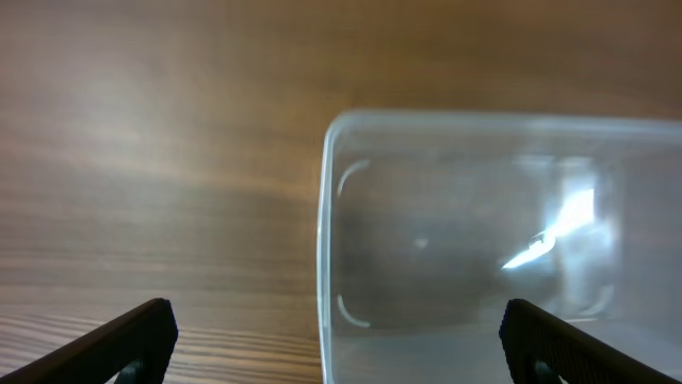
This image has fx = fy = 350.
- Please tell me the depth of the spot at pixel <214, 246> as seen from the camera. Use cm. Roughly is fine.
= 29
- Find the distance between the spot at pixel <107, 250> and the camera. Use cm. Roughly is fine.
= 28
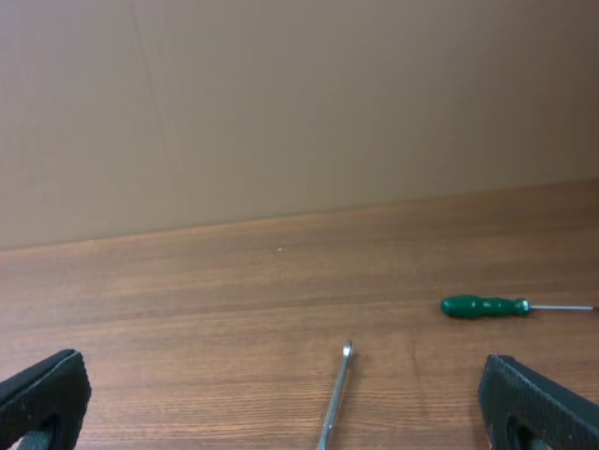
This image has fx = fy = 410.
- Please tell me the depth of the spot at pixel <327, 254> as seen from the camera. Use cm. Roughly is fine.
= 52
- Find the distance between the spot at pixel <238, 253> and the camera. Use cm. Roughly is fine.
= 55
